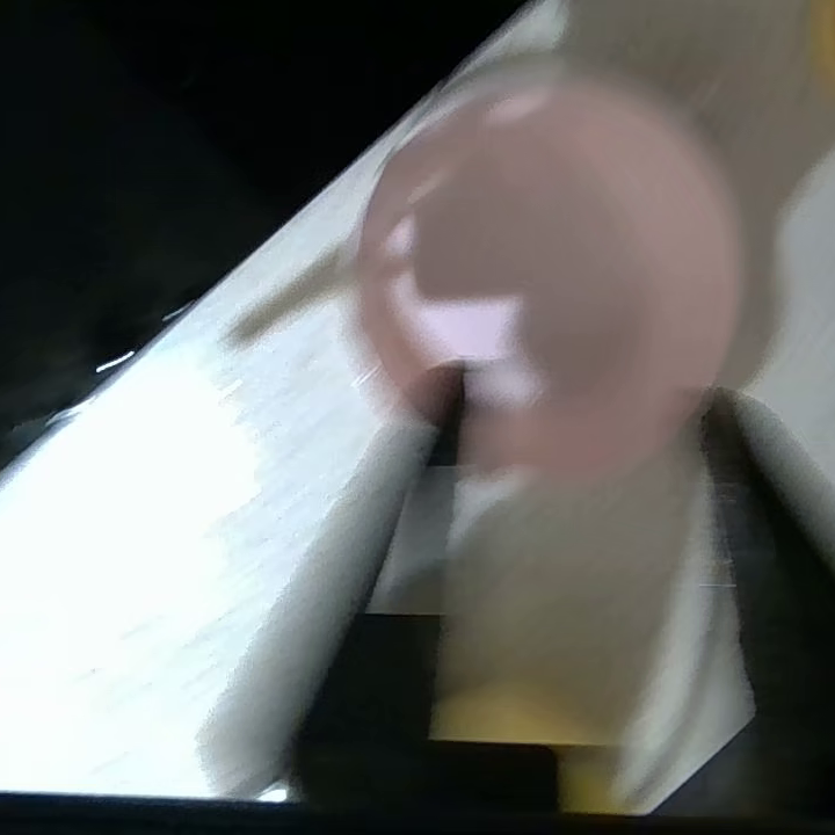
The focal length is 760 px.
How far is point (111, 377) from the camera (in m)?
0.259
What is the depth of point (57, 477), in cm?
26.3
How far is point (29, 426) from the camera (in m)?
0.257
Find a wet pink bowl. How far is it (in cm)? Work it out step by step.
Position in the image: (546, 251)
Endpoints: (517, 467), (574, 78)
Span in the image = sqrt((574 - 517)^2 + (467 - 78)^2) = 393 px
True span ≈ 14.1 cm
Depth = focal length * true span / span in the image = 760 * 14.1 / 393 = 27.3 cm
